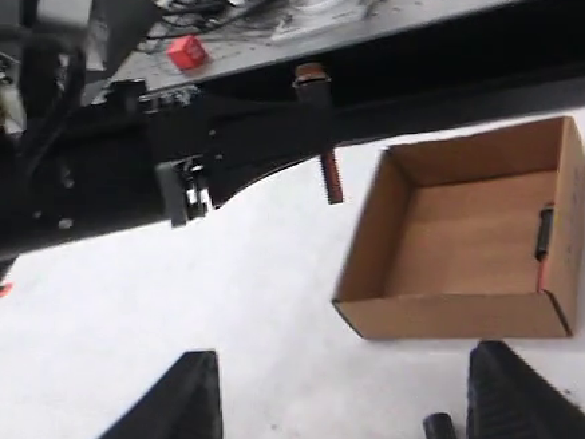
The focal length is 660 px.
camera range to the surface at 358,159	62 centimeters.
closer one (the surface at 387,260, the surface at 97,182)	The surface at 97,182.
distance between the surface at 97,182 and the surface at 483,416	25 centimeters.
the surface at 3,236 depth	31 centimeters.
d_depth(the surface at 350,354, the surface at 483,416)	37 centimeters.
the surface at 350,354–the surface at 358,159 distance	21 centimeters.
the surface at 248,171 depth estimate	35 centimeters.
